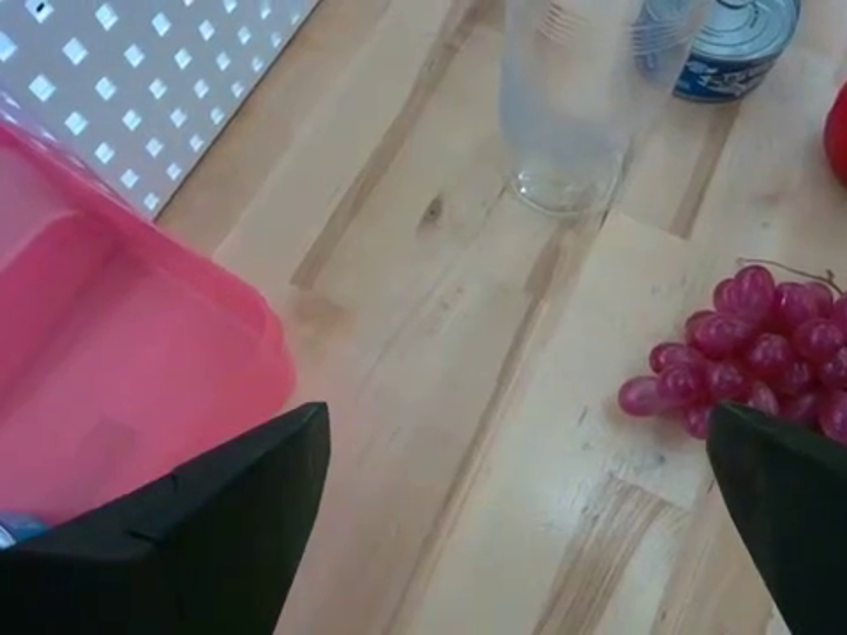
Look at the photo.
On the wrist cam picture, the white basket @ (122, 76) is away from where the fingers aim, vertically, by 7.2 centimeters up.
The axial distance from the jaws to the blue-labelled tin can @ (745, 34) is 24.3 centimeters.
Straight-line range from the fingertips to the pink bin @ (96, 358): 25.5 centimeters.
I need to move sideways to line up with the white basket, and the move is 16.2 centimeters left.
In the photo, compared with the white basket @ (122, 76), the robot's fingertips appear lower.
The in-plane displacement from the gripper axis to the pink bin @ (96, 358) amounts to 19.3 centimeters left and 5.6 centimeters down.
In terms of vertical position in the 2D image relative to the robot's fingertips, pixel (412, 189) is further up.
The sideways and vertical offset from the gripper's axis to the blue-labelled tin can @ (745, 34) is 13.7 centimeters right and 9.7 centimeters up.
